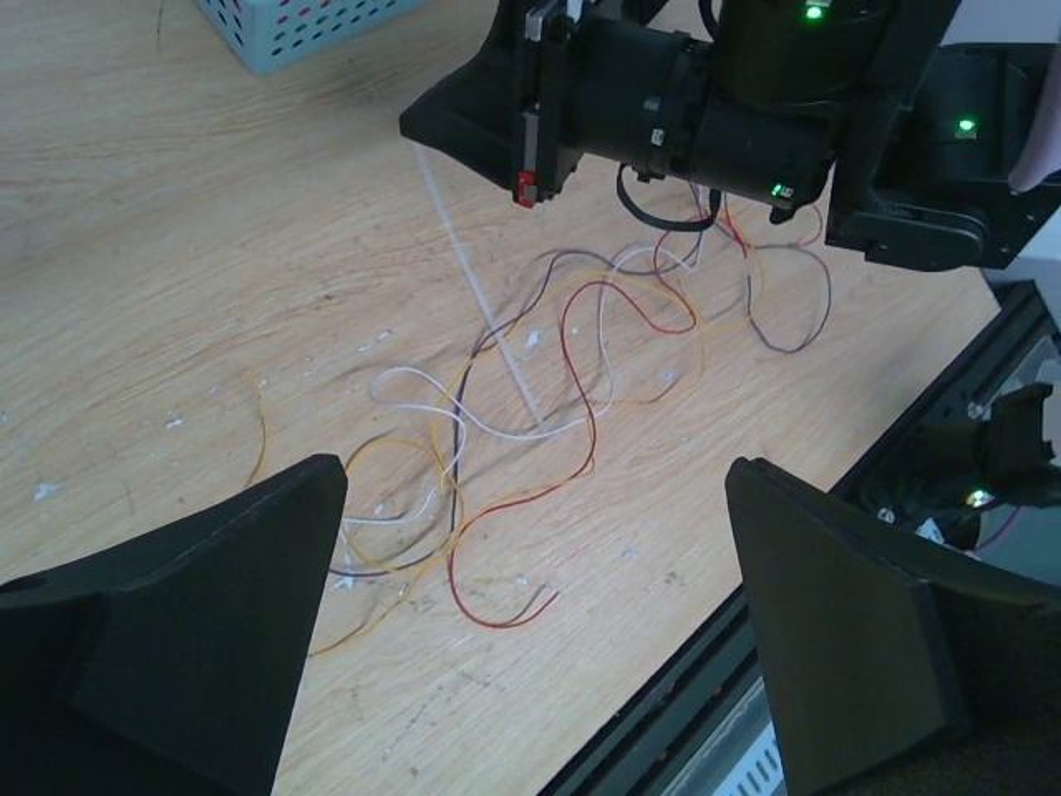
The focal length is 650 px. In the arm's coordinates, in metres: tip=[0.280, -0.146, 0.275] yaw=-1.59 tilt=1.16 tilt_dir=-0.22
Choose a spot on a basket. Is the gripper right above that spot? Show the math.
Basket: pixel (271, 33)
Spot straight below the gripper: (333, 526)
Offset right in the picture ≈ -0.064 m
Offset up in the picture ≈ 0.278 m
Picture right, in the arm's axes = (cos(yaw), sin(yaw)) = (cos(-1.59), sin(-1.59)) = (-0.019, -1.000)
Picture up, in the arm's axes = (-sin(yaw), cos(yaw)) = (1.000, -0.019)
Move = offset right * picture right + offset up * picture up = -0.064 * (-0.019, -1.000) + 0.278 * (1.000, -0.019) = (0.279, 0.059) m
Target = tip + move = (0.280, -0.146) + (0.279, 0.059) = (0.559, -0.087) m
Length of the move = sqrt(0.279^2 + 0.059^2) = 0.285 m
Lined up (within 0.02 m)? 0.285 >= 0.02, so no
